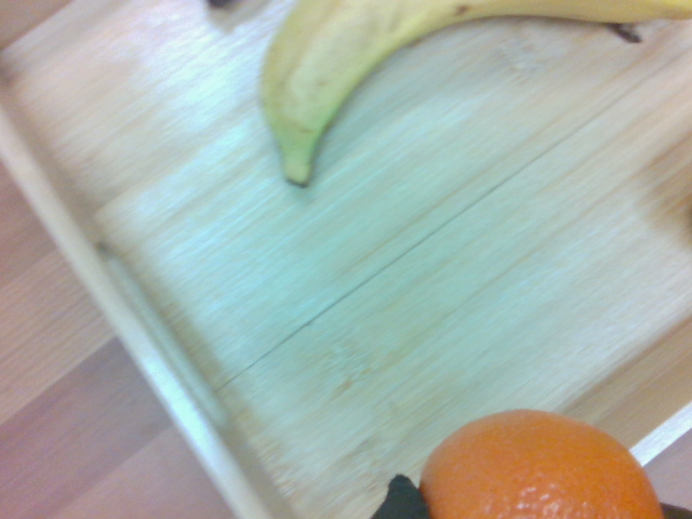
[request] what is distance of the surface at 161,244 to the camera
A rough figure will do. Answer in a sentence.
[reply] Relative to the camera, the surface at 161,244 sits at a depth of 26 cm.
[request] Kindly provide the distance between the surface at 431,377 and the surface at 84,92. A rough figure will do. Answer in a sentence.
[reply] From the surface at 431,377 to the surface at 84,92 it is 18 cm.
[request] How far from the camera would you say the surface at 431,377 is? A rough figure will do. Answer in a sentence.
[reply] Seen from the camera, the surface at 431,377 lies at a depth of 26 cm.
[request] Need depth of the surface at 84,92 from the camera. A rough figure will do. Answer in a sentence.
[reply] The surface at 84,92 has a depth from the camera of 26 cm.
[request] What is the distance between the camera and the surface at 427,403? A rough figure will do. Answer in a sentence.
[reply] The distance between the lens and the surface at 427,403 is 26 cm.
[request] What's the camera depth reading for the surface at 92,49? A rough figure will do. Answer in a sentence.
[reply] The distance between the lens and the surface at 92,49 is 26 cm.
[request] How far does the camera sit from the surface at 602,275? A rough figure will do. Answer in a sentence.
[reply] The photo places the surface at 602,275 at a depth of 27 cm.
[request] Quick check: how far is the surface at 602,275 from the surface at 161,244? A rough figure will do. Answer in a sentence.
[reply] distance from the surface at 602,275 to the surface at 161,244 is roughly 18 cm
